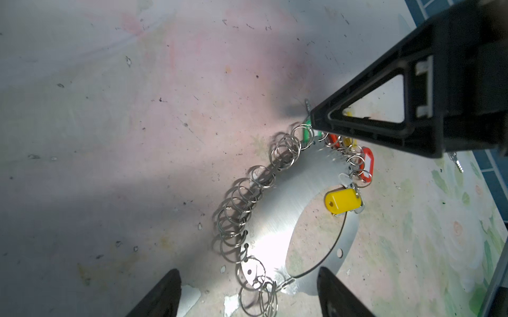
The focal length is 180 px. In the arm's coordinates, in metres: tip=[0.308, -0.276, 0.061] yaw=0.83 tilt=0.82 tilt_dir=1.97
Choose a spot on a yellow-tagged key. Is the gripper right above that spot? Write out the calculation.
Yellow-tagged key: pixel (341, 200)
Spot straight below the gripper: (218, 260)
Error right in the picture ≈ 0.134 m
Error up in the picture ≈ 0.046 m
Picture right, in the arm's axes = (cos(yaw), sin(yaw)) = (cos(0.83), sin(0.83)) = (0.675, 0.738)
Picture up, in the arm's axes = (-sin(yaw), cos(yaw)) = (-0.738, 0.675)
Move = error right × picture right + error up × picture up = 0.134 × (0.675, 0.738) + 0.046 × (-0.738, 0.675) = (0.057, 0.130) m
Target = tip + move = (0.308, -0.276) + (0.057, 0.130) = (0.365, -0.146) m
Length of the move = √(0.057² + 0.130²) = 0.142 m
Lined up (within 0.02 m)? 0.142 ≥ 0.02, so no
